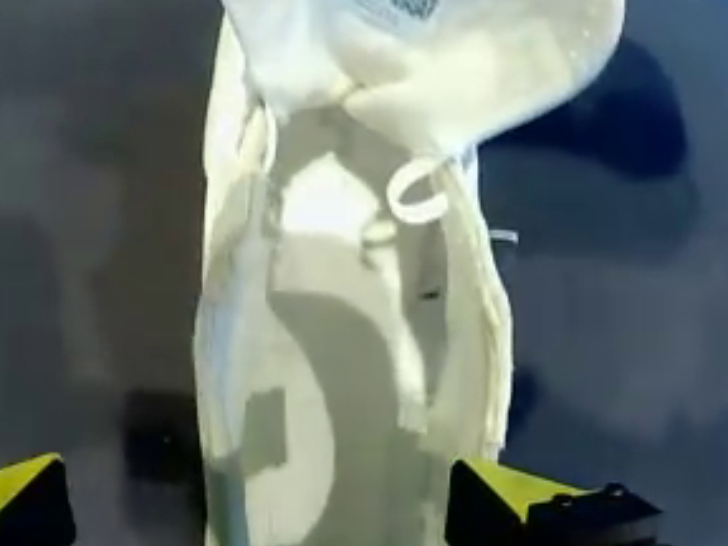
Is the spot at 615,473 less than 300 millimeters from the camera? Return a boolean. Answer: True
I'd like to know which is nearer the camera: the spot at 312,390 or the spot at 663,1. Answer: The spot at 312,390
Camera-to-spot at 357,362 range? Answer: 206 millimeters
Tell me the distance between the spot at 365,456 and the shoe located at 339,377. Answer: 33 millimeters
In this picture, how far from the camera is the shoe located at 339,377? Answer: 204 millimeters
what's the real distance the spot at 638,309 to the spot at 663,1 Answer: 211 millimeters
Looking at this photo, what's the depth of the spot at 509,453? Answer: 217 millimeters
